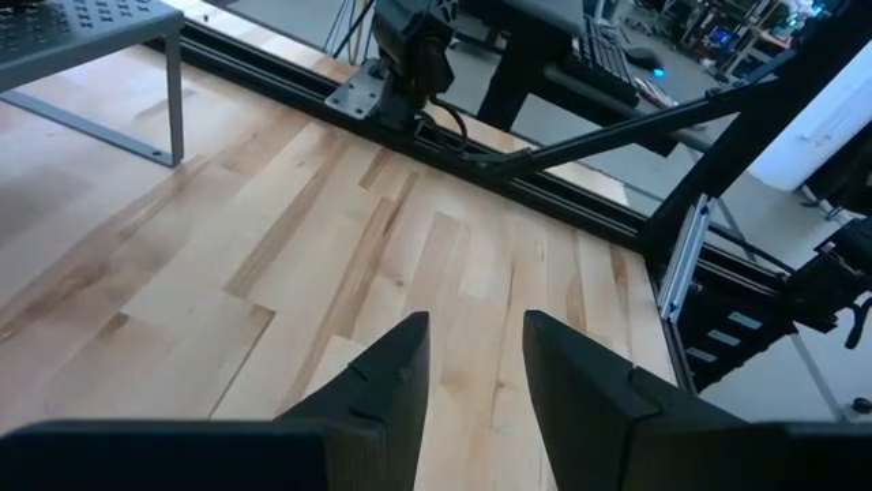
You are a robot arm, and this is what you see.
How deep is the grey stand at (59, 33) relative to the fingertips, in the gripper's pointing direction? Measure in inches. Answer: 6.8 inches.
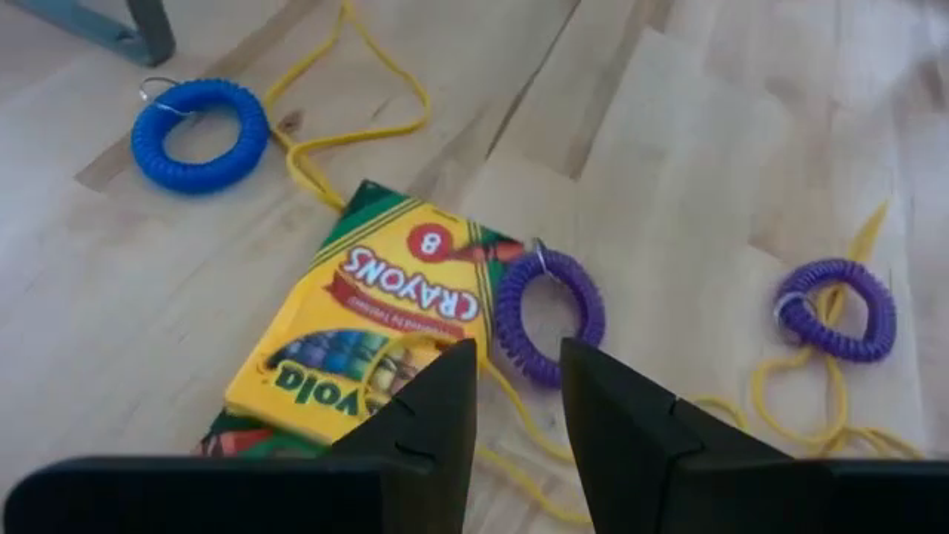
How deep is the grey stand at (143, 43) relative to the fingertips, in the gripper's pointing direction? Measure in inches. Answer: 4.9 inches.
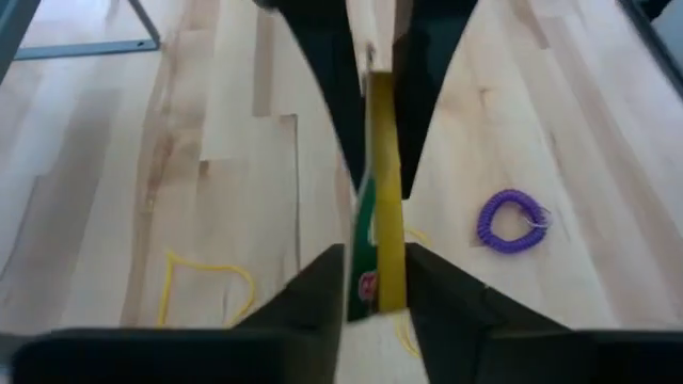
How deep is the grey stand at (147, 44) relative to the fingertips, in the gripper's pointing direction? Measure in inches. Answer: 12.1 inches.
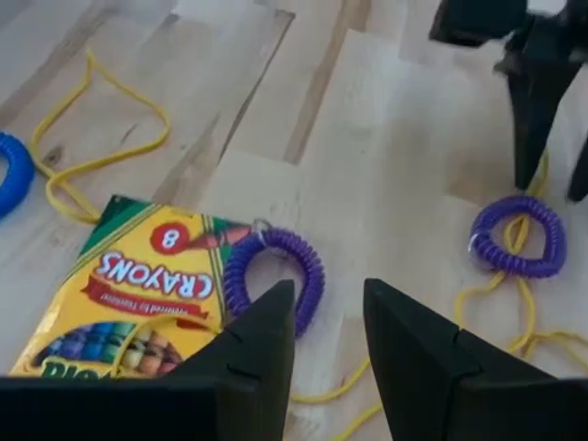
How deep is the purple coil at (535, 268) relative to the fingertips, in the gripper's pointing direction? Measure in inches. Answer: 3.4 inches.
